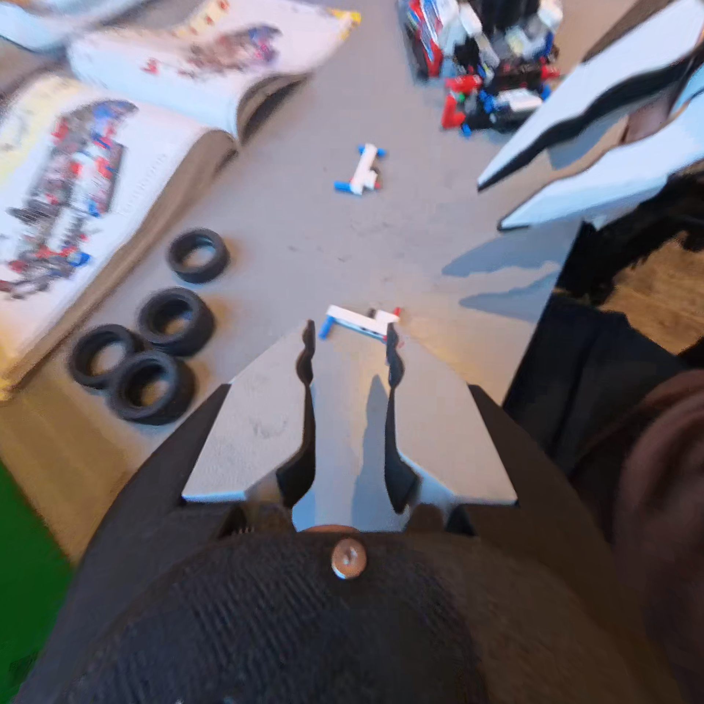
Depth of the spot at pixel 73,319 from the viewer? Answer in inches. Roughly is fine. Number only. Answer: 8
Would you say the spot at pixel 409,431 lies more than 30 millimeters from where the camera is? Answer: yep
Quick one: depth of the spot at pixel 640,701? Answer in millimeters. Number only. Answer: 38
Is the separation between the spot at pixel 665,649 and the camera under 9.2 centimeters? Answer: nope
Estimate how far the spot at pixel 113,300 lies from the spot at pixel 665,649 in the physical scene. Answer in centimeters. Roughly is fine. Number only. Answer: 39
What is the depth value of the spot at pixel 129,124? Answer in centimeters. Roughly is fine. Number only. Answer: 24
